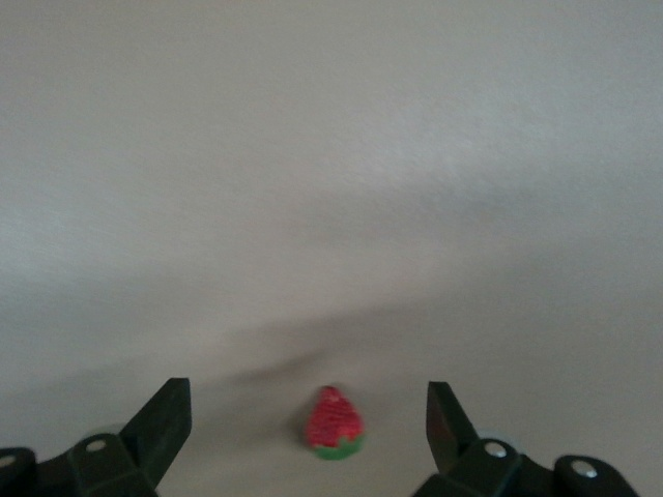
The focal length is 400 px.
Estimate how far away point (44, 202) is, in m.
0.200
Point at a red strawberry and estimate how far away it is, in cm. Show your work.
Position in the image: (335, 429)
Edge pixels: (324, 457), (347, 400)
Size in the image = sqrt((347 - 324)^2 + (457 - 400)^2) = 61 px
Actual size ≈ 3.2 cm
Depth = focal length * actual size / size in the image = 400 * 3.2 / 61 = 21.0 cm
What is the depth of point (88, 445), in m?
0.103
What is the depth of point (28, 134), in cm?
19.6
